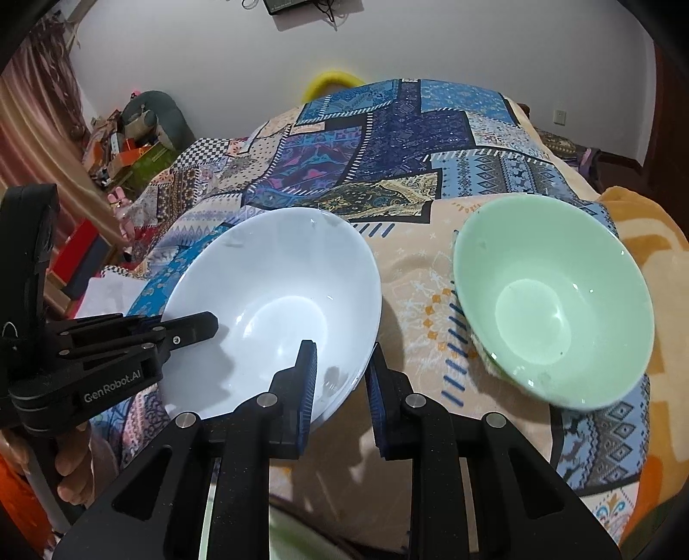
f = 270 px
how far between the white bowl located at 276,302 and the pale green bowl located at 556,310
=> Close to 20 cm.
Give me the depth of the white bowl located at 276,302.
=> Around 18 cm.
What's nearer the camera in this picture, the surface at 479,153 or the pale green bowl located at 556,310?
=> The pale green bowl located at 556,310 is closer.
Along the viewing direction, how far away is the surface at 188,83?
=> The camera is 102 cm from the surface at 188,83.
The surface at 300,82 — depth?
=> 105 cm, roughly.
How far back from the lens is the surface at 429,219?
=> It's roughly 19 cm from the lens.
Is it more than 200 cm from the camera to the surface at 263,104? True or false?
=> false
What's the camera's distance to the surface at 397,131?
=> The camera is 41 cm from the surface at 397,131.
